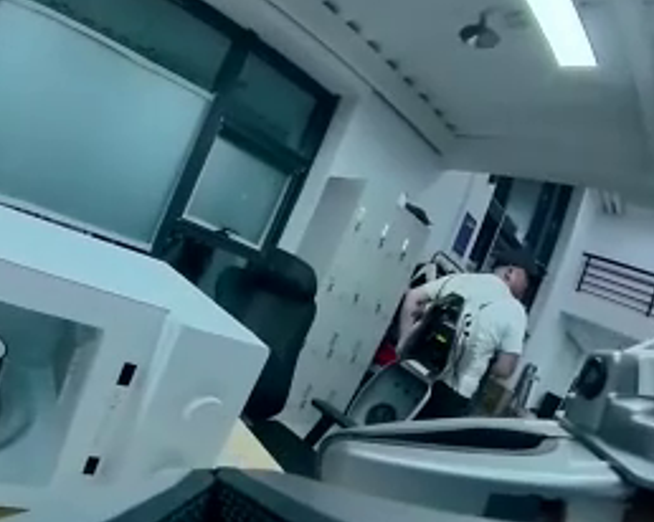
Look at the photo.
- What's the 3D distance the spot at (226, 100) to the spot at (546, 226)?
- roughly 4.49 metres
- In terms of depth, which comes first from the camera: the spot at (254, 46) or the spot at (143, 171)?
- the spot at (143, 171)
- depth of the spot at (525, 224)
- roughly 5.21 metres
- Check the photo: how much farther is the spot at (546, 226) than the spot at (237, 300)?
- roughly 3.78 metres
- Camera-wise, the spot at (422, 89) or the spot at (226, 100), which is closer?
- the spot at (226, 100)
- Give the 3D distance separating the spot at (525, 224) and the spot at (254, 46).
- roughly 4.19 metres
